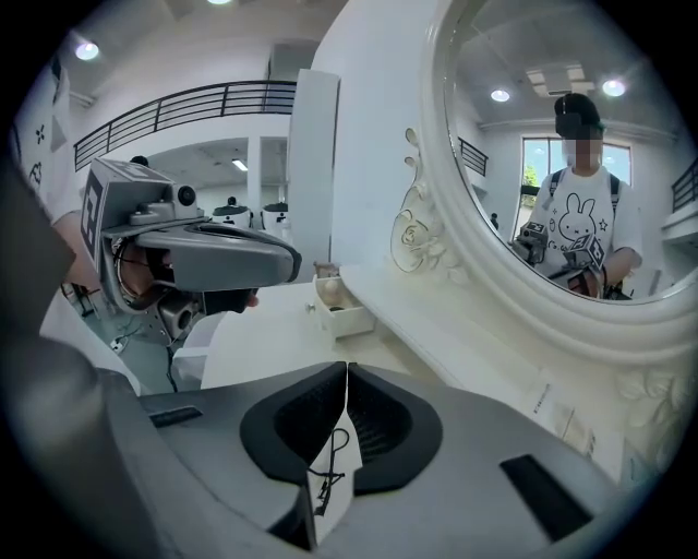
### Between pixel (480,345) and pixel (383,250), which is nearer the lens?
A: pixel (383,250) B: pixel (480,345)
B

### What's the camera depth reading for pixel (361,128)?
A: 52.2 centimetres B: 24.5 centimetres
A

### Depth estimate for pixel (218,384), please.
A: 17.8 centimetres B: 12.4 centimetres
A

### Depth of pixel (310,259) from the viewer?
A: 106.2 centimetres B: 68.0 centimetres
A

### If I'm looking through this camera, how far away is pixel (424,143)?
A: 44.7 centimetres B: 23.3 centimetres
B

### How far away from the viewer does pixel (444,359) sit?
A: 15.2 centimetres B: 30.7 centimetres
A

